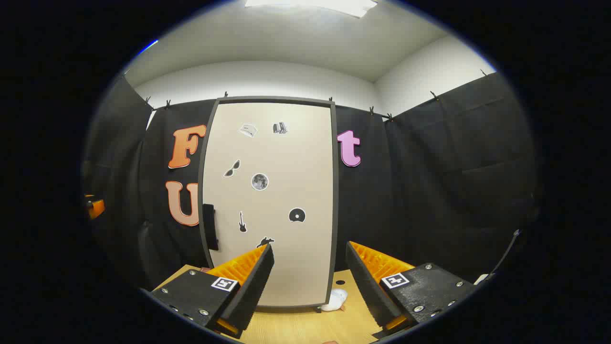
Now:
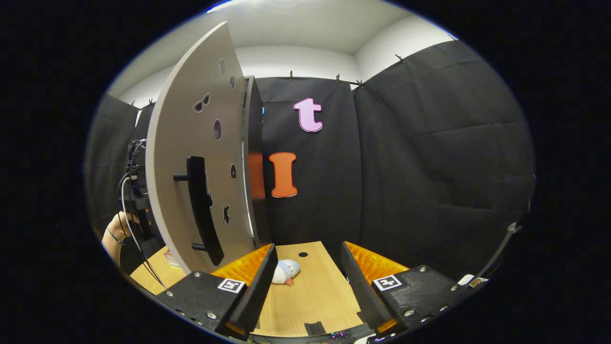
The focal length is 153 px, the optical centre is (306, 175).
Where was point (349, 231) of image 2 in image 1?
hidden
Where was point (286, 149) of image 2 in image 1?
hidden
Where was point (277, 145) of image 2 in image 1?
hidden
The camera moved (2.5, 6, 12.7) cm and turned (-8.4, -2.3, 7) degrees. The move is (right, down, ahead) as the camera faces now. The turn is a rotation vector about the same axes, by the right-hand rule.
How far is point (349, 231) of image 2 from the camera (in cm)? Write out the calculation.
In image 1: hidden, so can't triangulate
Depth: about 84.8 cm
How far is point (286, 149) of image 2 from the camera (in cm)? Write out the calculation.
In image 1: hidden, so can't triangulate
Depth: about 75.4 cm
